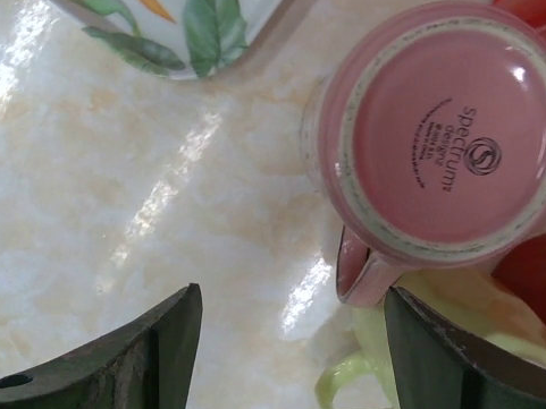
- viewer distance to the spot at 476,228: 14 cm
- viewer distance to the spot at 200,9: 24 cm
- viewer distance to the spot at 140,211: 26 cm
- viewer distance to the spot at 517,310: 17 cm
